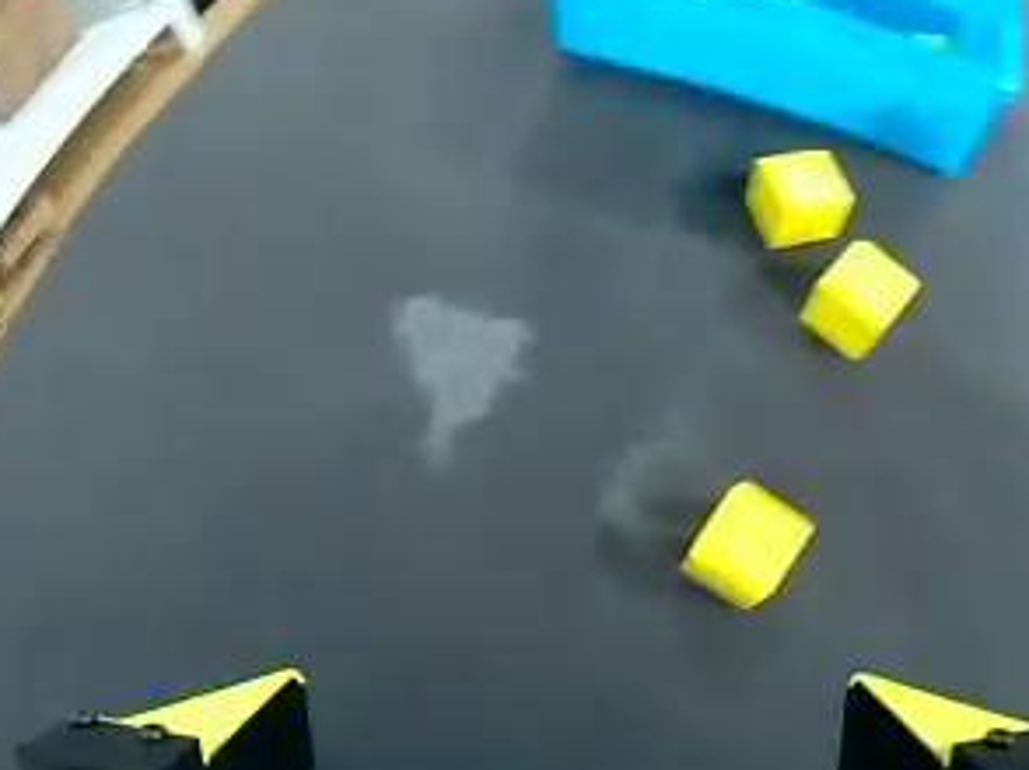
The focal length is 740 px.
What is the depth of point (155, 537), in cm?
27.3
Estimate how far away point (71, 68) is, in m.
1.18
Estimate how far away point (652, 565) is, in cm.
26.7
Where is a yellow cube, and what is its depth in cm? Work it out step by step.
Pixel: (743, 551)
Edge pixels: (715, 594), (779, 497)
Span in pixels = sqrt((779 - 715)^2 + (594 - 497)^2) = 116 px
Physical span ≈ 3.9 cm
Depth = focal length * physical span / span in pixels = 740 * 3.9 / 116 = 24.9 cm
